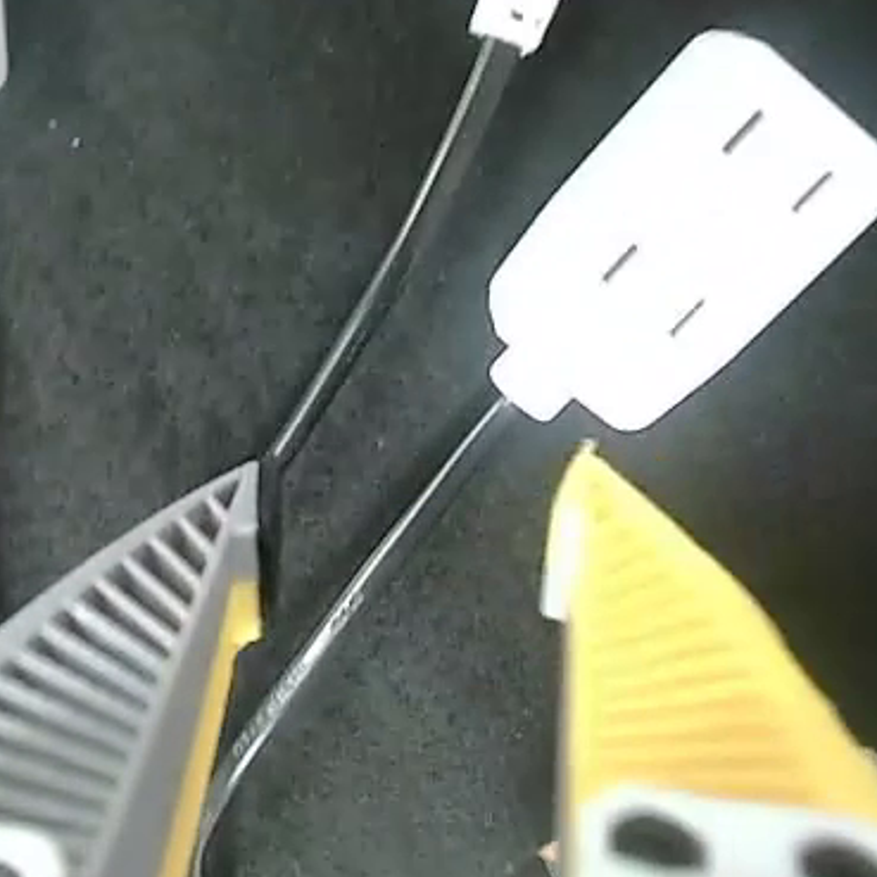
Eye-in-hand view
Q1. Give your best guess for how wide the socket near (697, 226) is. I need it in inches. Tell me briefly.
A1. Width-wise, the socket near (697, 226) comes in at 1.3 in.

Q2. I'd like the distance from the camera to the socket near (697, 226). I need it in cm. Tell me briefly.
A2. In this image, the depth of the socket near (697, 226) is roughly 14.0 cm.

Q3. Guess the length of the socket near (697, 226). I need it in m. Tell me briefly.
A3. The real-world length of the socket near (697, 226) comes to approximately 0.057 m.

